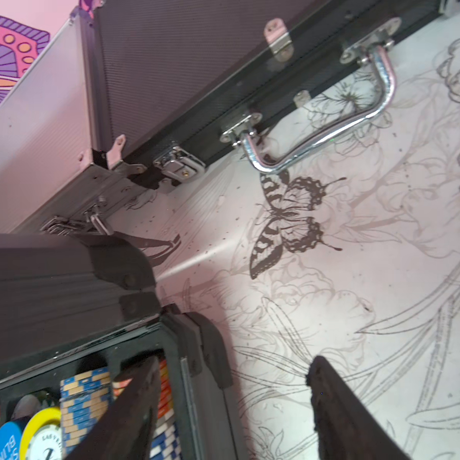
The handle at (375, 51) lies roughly 18.4 cm from the fingertips.
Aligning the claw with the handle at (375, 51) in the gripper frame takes 8.5 cm right and 10.6 cm up.
